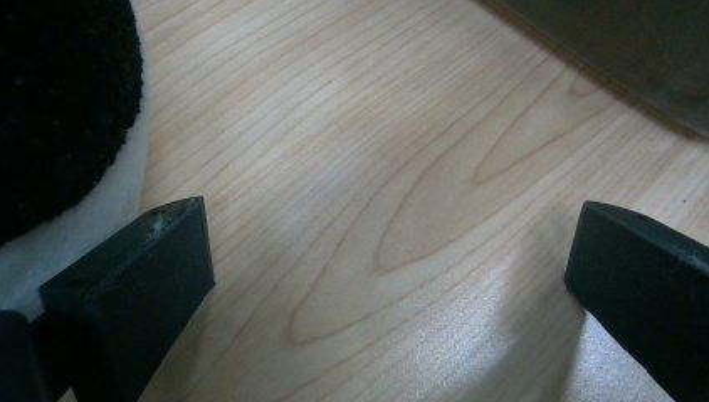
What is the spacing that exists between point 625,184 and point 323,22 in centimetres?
11.4

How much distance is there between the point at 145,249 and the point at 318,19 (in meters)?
0.108

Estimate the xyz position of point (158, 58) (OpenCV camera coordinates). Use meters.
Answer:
(-0.069, -0.050, 0.126)

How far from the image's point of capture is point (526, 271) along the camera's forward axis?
0.096m

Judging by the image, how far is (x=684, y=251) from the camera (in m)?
0.061

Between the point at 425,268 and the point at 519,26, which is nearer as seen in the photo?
the point at 425,268

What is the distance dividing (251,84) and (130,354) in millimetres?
89

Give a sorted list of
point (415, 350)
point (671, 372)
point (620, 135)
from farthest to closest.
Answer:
point (620, 135), point (415, 350), point (671, 372)

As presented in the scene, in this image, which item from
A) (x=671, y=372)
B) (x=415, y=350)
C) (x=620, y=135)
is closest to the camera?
(x=671, y=372)

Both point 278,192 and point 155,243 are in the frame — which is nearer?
point 155,243

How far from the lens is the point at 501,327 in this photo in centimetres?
9.0

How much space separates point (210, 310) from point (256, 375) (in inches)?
0.78

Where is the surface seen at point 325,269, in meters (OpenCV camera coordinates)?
(-0.008, 0.018, 0.096)

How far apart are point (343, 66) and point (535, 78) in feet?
0.216

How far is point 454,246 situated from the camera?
9.9cm

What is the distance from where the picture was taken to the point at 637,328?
2.69 inches

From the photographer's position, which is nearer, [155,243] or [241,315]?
[155,243]

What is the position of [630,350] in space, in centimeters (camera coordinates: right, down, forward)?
(5.3, 2.9, 7.0)

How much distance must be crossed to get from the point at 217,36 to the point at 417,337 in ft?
0.397

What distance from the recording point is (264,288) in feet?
0.306

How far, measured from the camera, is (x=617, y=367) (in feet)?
0.285

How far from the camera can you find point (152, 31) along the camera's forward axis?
132 millimetres

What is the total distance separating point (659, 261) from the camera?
6.3 centimetres
